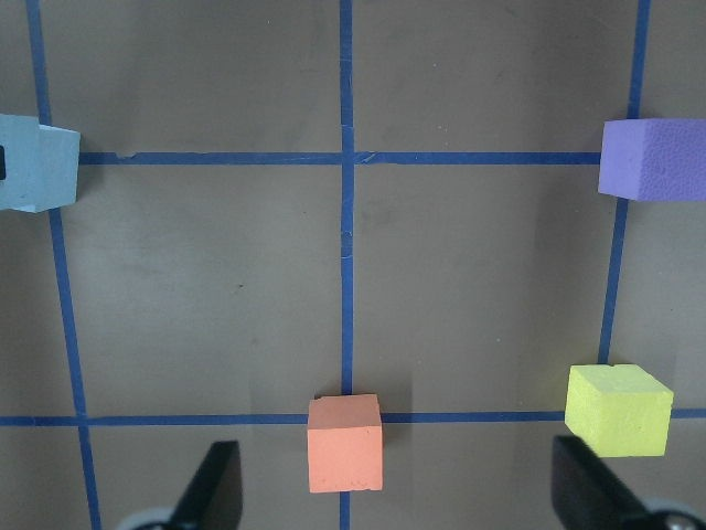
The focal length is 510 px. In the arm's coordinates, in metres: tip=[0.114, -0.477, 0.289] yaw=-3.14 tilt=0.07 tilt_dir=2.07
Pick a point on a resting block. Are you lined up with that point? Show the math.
Resting block: pixel (344, 431)
Spot straight below the gripper: (360, 278)
Error right in the picture ≈ -0.017 m
Error up in the picture ≈ -0.116 m
Picture right, in the arm's axes = (cos(yaw), sin(yaw)) = (cos(-3.14), sin(-3.14)) = (-1.000, -0.002)
Picture up, in the arm's axes = (-sin(yaw), cos(yaw)) = (0.002, -1.000)
Move = error right × picture right + error up × picture up = -0.017 × (-1.000, -0.002) + (-0.116) × (0.002, -1.000) = (0.017, 0.116) m
Goal = tip + move = (0.114, -0.477) + (0.017, 0.116) = (0.131, -0.361) m
Length of the move = √(0.017² + 0.116²) = 0.117 m
Lined up (within 0.02 m)? 0.117 ≥ 0.02, so no
